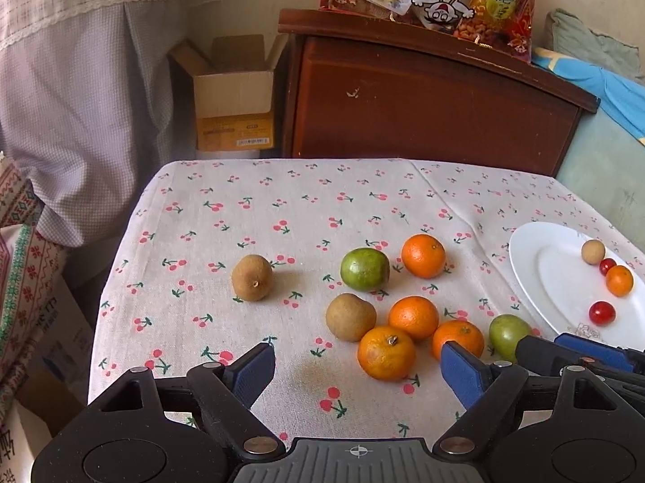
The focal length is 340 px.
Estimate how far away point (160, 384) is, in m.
0.084
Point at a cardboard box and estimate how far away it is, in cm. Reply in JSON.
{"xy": [233, 85], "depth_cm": 42.3}
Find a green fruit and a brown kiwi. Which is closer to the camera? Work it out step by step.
Green fruit: pixel (365, 267), depth ≈ 21.3 cm
Brown kiwi: pixel (253, 271), depth ≈ 19.2 cm
Comparison: 19.2 < 21.3
Closer: brown kiwi
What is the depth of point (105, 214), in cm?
33.5
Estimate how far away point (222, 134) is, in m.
0.480
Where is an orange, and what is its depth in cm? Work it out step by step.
Pixel: (385, 352)
Edges: (359, 344), (414, 363)
Size in pixels = √((414 − 359)² + (363 − 344)²) = 58 px
True size ≈ 3.1 cm
Distance from the camera = focal length × true size / size in pixels = 340 × 3.1 / 58 = 18.2 cm
